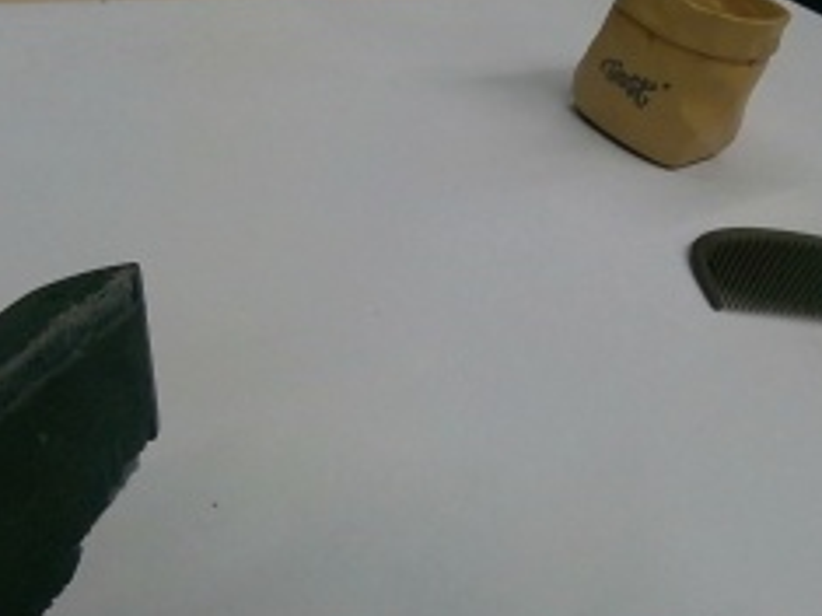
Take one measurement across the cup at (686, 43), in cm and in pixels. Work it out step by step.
True span ≈ 7.6 cm
Edge pixels: (610, 7), (758, 78)
Span in the image = √((758 - 610)² + (78 - 7)²) = 164 px
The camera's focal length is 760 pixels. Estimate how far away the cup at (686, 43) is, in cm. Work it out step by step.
Depth = focal length · true span / span in the image = 760 · 7.6 / 164 = 35.2 cm
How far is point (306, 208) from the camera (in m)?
0.28
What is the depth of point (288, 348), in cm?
22.4
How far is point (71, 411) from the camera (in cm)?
7.0
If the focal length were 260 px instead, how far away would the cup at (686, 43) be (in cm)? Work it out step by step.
Depth = focal length · true span / span in the image = 260 · 7.6 / 164 = 12.0 cm
